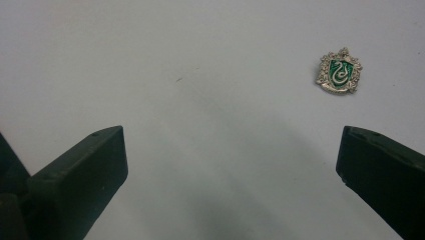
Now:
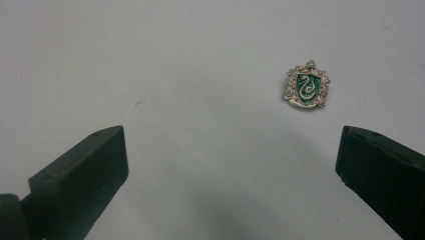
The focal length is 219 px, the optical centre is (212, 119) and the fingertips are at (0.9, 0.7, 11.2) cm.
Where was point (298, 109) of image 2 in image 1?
[330, 93]
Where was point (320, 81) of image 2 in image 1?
[352, 67]
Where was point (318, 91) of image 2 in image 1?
[350, 77]
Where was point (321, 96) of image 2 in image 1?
[353, 81]
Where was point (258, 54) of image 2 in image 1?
[292, 41]
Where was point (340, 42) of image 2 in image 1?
[370, 34]
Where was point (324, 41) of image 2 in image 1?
[354, 33]
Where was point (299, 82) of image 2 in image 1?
[332, 67]
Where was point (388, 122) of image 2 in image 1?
[417, 110]
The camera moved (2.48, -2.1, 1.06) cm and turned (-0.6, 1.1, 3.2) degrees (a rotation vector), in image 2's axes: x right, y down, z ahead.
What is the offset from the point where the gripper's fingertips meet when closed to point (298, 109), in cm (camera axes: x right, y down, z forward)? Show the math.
Same point in image 1: (330, 93)
Lens distortion: small
Without the rotation = (330, 93) rotated by (0.6, -1.1, -3.2) degrees = (323, 85)
Disparity in x = 323 - 298 = 25 px
Pixels from centre = 323 - 212 = 111 px
Depth = (focal length * move right - pixels from centre * move ahead) / disparity = (219 * 2.48 - 111 * 1.06) / 25 = (543.12 - 117.66) / 25 = 425.46 / 25 = 17.0 cm
Right of the camera = (x - centre x) * depth / focal length = (298 - 212) * 17.0 / 219 = 6.7 cm
Down from the camera = (y - centre y) * depth / focal length = (109 - 119) * 17.0 / 219 = -0.8 cm
Offset = (right, down, depth) - fingertips = (6.7, -0.8, 17.0) - (0.9, 0.7, 11.2) = (5.8, -1.5, 5.8) cm
Between the fingers? no
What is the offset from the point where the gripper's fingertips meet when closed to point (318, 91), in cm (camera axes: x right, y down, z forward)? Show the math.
Same point in image 1: (350, 77)
Lens distortion: small
Without the rotation = (350, 77) rotated by (0.6, -1.1, -3.2) degrees = (342, 68)
Disparity in x = 342 - 318 = 24 px
Pixels from centre = 342 - 212 = 130 px
Depth = (focal length * move right - pixels from centre * move ahead) / disparity = (219 * 2.48 - 130 * 1.06) / 24 = (543.12 - 137.8) / 24 = 405.32 / 24 = 16.9 cm
Right of the camera = (x - centre x) * depth / focal length = (318 - 212) * 16.9 / 219 = 8.2 cm
Down from the camera = (y - centre y) * depth / focal length = (91 - 119) * 16.9 / 219 = -2.2 cm
Offset = (right, down, depth) - fingertips = (8.2, -2.2, 16.9) - (0.9, 0.7, 11.2) = (7.3, -2.9, 5.7) cm
Between the fingers? no
